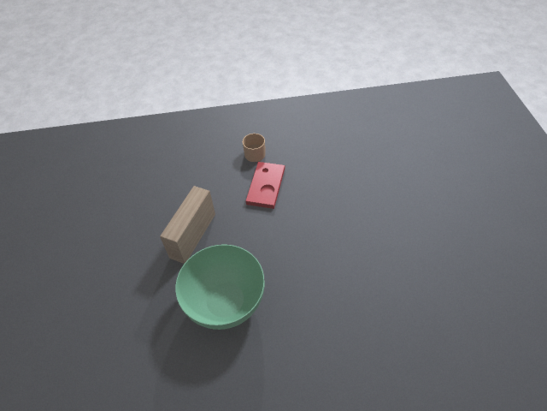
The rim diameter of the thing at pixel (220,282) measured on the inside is 12 cm.
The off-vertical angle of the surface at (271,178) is 90°.
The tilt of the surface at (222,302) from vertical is 90°.
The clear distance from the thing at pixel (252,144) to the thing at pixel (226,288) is 22 cm.
